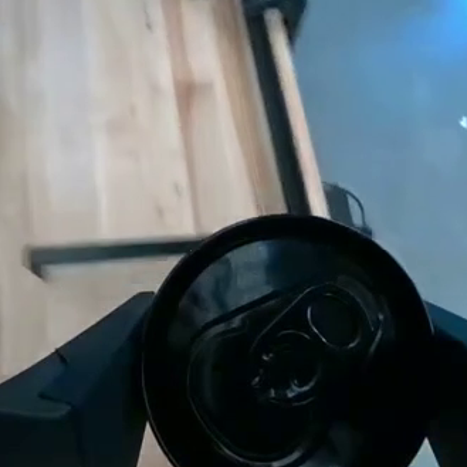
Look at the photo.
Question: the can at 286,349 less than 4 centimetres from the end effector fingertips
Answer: yep

